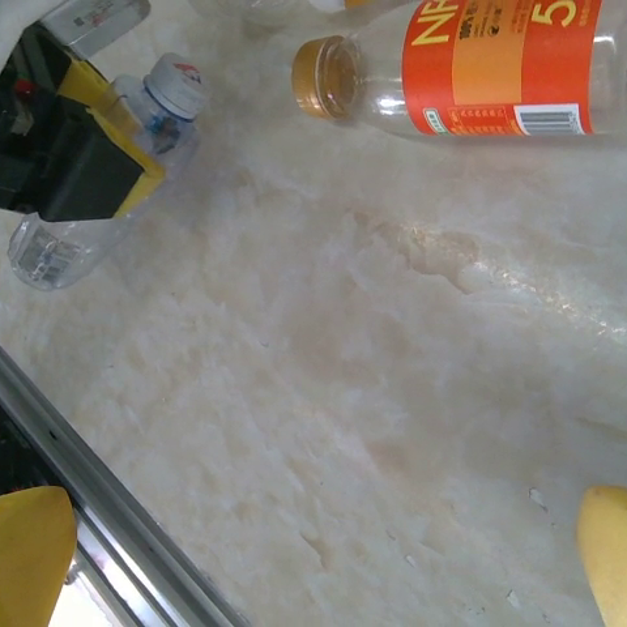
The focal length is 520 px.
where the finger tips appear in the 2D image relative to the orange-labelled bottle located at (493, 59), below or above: below
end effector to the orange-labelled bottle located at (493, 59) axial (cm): 15.2
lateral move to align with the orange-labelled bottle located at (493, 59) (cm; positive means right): +6.6
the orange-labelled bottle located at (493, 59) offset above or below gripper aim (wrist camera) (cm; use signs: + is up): +7.7
